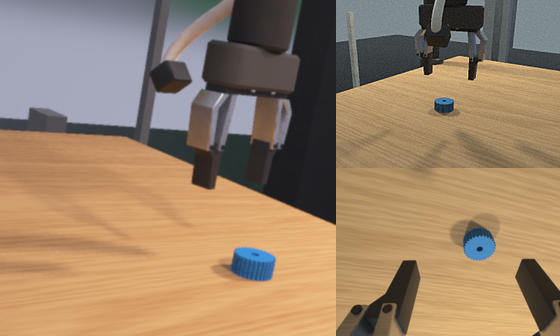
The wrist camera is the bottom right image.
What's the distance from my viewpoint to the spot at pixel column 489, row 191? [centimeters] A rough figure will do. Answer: about 15 cm
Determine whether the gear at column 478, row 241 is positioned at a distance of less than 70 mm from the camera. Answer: no
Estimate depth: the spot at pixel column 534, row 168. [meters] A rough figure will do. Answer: about 0.13 m
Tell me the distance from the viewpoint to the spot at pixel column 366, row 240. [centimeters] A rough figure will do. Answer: about 19 cm
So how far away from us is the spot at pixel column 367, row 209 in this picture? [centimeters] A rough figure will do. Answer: about 17 cm
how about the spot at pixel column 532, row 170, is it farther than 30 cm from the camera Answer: no
